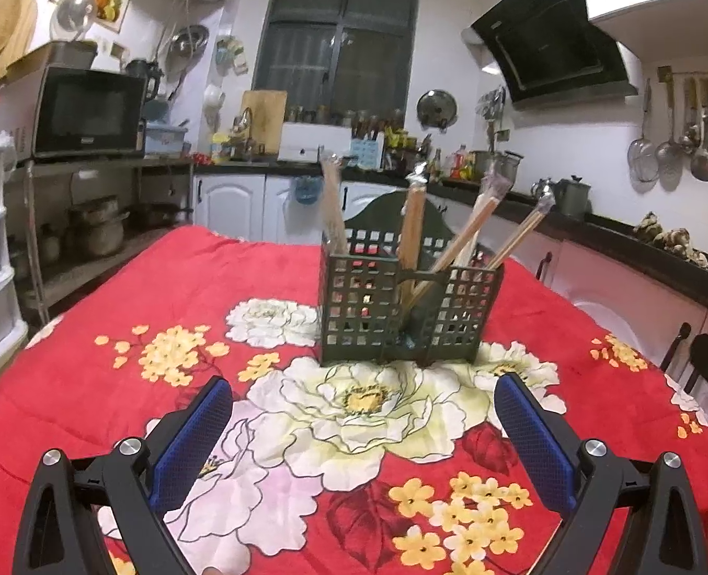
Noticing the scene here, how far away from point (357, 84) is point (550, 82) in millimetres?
1440

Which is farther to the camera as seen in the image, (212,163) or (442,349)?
(212,163)

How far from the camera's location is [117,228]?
0.938m

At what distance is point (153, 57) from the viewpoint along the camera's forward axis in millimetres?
1242

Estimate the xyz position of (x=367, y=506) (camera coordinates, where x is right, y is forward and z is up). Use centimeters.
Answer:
(0.7, 15.6, -12.7)

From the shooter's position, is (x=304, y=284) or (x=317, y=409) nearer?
(x=317, y=409)

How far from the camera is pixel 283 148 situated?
208.9cm

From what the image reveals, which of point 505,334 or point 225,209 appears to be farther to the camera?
point 225,209

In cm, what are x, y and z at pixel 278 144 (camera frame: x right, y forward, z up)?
(-52.4, 205.0, 100.0)

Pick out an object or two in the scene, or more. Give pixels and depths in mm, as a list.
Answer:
- dark green lattice holder (401, 308): 297 mm

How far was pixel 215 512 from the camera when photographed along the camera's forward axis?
135mm

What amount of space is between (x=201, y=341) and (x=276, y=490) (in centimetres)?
18.8

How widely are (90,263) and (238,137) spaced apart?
1.397 m

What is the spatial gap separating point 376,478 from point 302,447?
53 millimetres

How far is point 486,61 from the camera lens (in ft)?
6.123

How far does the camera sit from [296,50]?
1981mm

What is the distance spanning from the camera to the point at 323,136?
2084mm

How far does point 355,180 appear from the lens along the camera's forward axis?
5.531 ft
